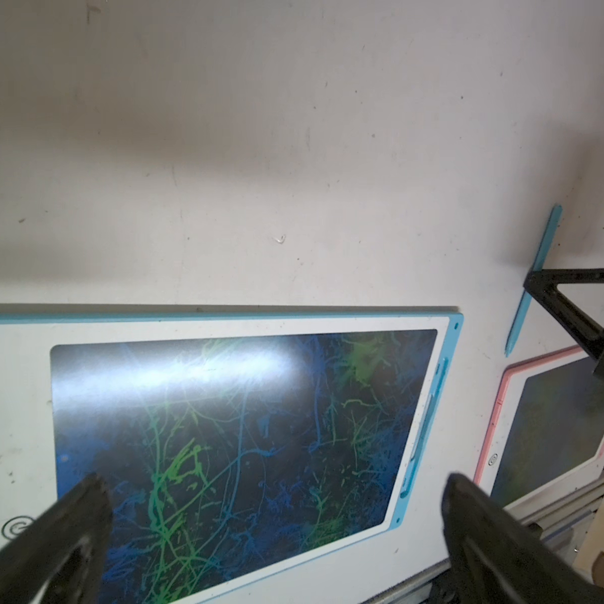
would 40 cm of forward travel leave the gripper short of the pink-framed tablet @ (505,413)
no
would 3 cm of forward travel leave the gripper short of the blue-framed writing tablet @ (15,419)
yes
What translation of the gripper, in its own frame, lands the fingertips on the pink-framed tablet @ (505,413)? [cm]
22.1 cm to the right, 15.0 cm down, 18.2 cm forward
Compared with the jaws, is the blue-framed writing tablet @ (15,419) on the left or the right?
left
